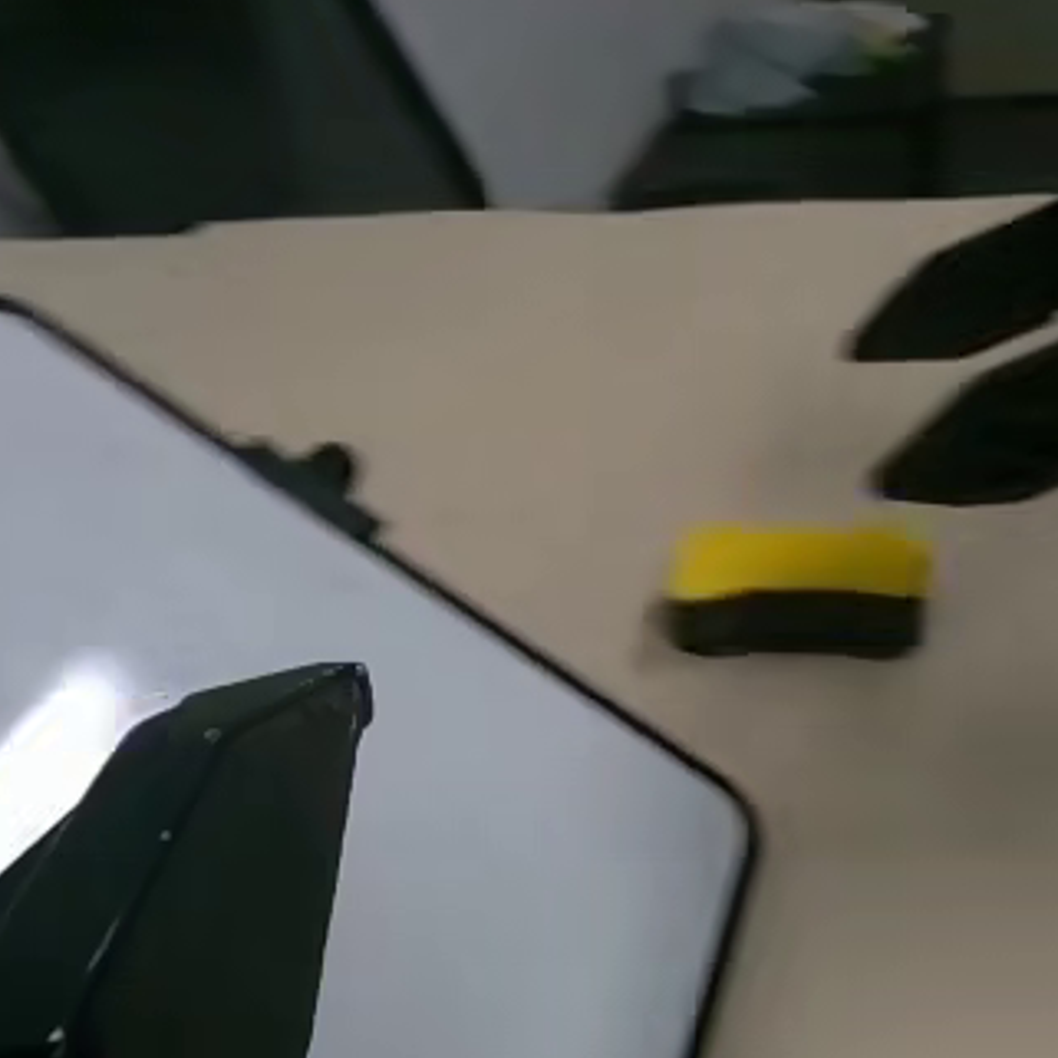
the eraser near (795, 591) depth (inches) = 14.4
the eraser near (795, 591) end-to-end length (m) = 0.073
